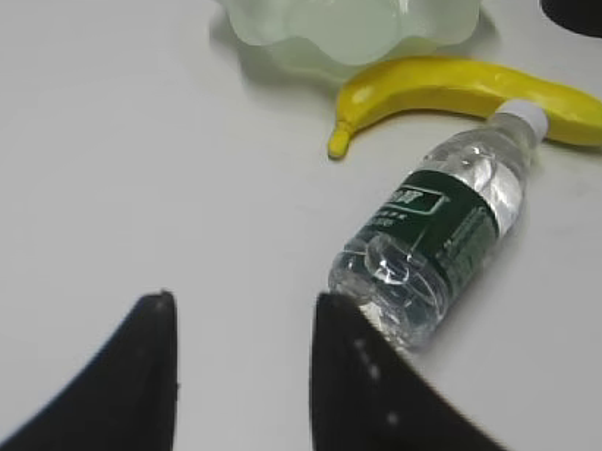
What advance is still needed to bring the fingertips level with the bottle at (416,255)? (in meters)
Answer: The axial distance from the jaws to the bottle at (416,255) is 0.21 m.
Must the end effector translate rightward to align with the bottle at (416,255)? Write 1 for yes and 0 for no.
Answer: 1
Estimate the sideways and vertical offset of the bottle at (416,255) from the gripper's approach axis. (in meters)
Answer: The in-plane displacement from the gripper axis to the bottle at (416,255) amounts to 0.09 m right and 0.10 m down.
